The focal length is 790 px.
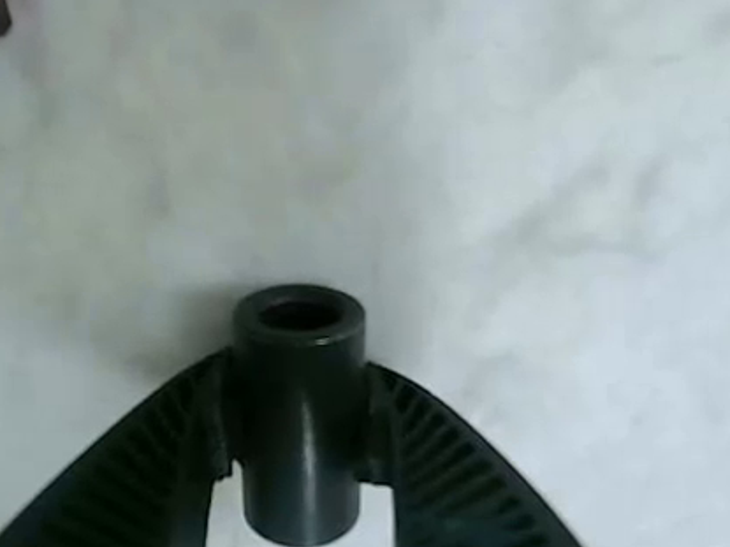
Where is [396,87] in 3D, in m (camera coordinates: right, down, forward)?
(0.005, -0.028, 0.118)

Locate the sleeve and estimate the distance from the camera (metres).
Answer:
(299, 398), 0.120 metres

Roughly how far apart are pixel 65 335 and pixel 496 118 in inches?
3.08

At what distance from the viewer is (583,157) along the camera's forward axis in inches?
4.87

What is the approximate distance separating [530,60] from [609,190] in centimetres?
2.4

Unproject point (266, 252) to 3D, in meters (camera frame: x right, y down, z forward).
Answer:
(-0.016, -0.003, 0.127)

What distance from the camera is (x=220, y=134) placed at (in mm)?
119

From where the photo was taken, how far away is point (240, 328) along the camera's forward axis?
0.392 ft

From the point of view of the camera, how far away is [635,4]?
0.116 metres

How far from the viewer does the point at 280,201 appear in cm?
12.4

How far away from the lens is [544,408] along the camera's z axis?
0.140 metres

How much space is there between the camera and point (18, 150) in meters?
0.118

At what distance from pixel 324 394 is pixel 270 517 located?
0.084 ft

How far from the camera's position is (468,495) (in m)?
0.102
